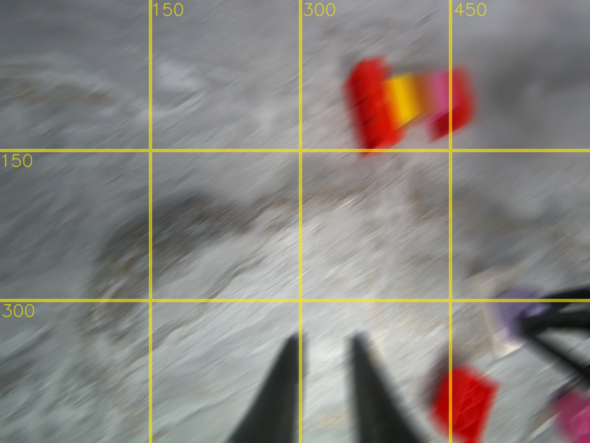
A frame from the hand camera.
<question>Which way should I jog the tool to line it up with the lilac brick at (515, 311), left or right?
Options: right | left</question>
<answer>right</answer>
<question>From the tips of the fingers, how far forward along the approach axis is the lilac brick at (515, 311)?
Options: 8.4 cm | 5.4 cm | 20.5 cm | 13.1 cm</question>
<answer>8.4 cm</answer>
